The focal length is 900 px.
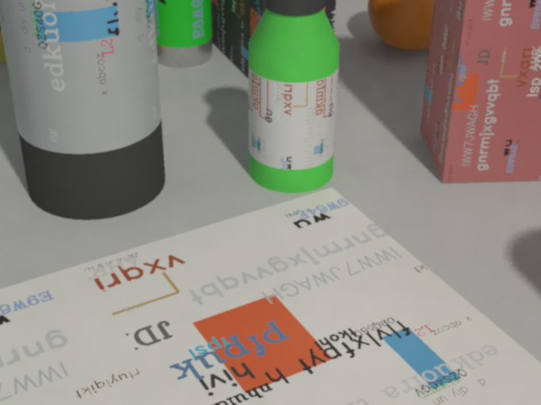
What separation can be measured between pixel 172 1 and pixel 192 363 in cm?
30.5

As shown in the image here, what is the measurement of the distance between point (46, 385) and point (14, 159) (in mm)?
194

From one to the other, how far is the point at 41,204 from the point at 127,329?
4.40 inches

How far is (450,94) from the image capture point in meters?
0.480

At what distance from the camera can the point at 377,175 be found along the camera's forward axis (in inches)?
20.03

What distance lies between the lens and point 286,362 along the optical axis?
0.380 metres

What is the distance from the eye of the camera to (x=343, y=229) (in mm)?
463

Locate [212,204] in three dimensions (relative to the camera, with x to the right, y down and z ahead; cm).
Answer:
(-3.1, 0.1, 48.3)

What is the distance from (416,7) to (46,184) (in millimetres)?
293

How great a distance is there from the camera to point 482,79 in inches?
18.44

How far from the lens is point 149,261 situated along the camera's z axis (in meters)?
0.439

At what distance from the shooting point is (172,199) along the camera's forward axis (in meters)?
0.487

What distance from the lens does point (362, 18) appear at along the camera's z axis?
71.1 cm

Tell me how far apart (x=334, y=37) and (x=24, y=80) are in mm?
157

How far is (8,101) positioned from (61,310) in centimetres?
22.6

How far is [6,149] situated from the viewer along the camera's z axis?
1.743 ft

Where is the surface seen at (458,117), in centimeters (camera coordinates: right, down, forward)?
(10.0, -4.5, 48.0)

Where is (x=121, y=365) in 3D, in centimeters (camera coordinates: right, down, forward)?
(-6.3, 6.9, 37.7)
